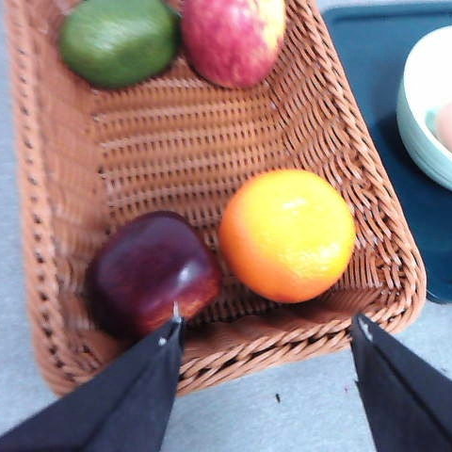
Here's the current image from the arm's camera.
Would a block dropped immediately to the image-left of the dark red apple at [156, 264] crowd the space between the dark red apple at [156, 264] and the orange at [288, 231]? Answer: no
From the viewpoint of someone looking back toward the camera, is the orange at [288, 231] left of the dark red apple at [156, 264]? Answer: yes
